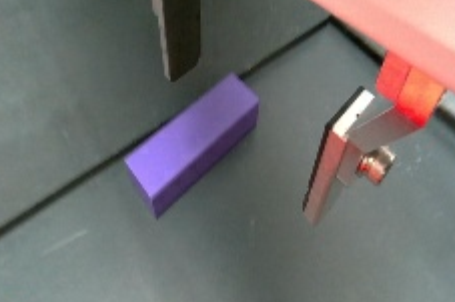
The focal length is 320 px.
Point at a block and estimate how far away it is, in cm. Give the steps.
Pixel: (171, 163)
Opposite edges: (141, 188), (248, 89)
Apparent size = sqrt((248 - 141)**2 + (188 - 89)**2) = 146 px
True size ~ 10.0 cm
Depth = focal length * true size / apparent size = 320 * 10.0 / 146 = 21.9 cm
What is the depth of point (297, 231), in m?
0.212
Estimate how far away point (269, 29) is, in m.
0.276
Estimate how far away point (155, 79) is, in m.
0.236
